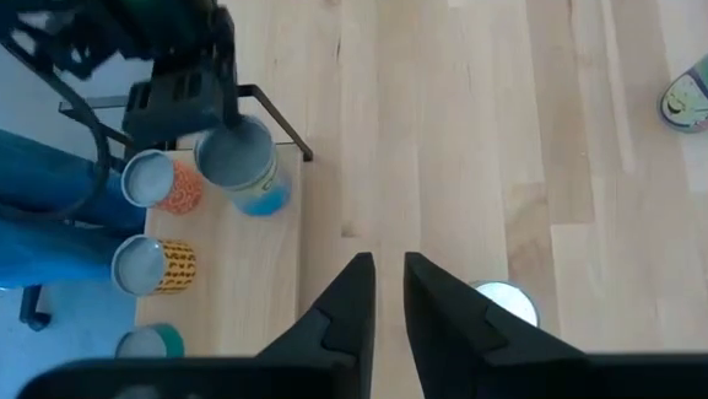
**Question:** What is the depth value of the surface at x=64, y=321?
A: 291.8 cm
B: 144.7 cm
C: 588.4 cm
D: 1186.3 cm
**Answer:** B

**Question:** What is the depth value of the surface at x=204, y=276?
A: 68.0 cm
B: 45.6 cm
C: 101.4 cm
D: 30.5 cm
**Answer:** B

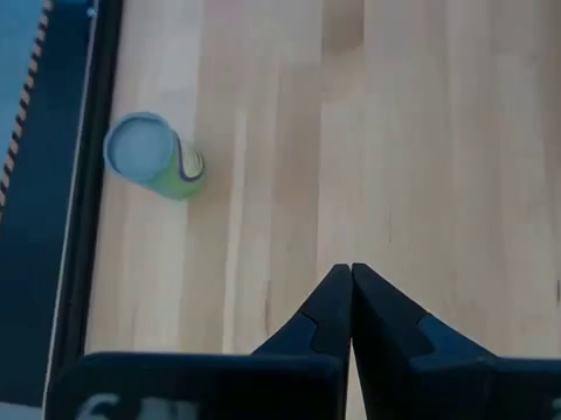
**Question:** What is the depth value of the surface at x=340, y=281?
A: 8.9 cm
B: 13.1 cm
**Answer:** A

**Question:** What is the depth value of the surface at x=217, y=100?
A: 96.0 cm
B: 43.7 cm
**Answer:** B

